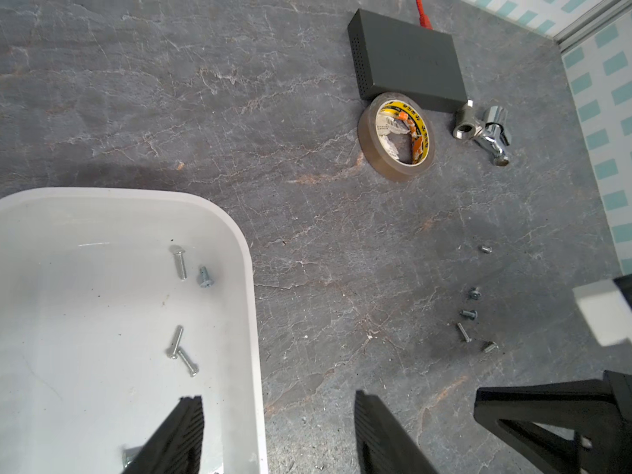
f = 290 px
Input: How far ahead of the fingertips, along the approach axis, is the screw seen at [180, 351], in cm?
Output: Estimated 10.7 cm.
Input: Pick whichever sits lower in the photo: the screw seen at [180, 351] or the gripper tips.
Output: The gripper tips are lower in the photo.
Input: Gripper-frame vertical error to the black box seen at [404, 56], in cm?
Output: The up/down move of the end effector in its own frame that lines it up with the black box seen at [404, 56] is 12.9 cm up.
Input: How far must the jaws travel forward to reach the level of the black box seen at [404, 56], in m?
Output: It's 0.361 m.
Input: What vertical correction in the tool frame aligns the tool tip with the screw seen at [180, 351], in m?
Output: The up/down offset of the screw seen at [180, 351] from the tool axis, in the gripper's own frame, is 0.079 m down.
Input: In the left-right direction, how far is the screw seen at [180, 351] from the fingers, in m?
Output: I'd say 0.074 m left.
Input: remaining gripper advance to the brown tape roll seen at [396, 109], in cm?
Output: The brown tape roll seen at [396, 109] is 32.8 cm ahead.
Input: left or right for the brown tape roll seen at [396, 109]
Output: Easy: right.
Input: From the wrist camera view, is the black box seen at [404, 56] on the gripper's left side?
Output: No.
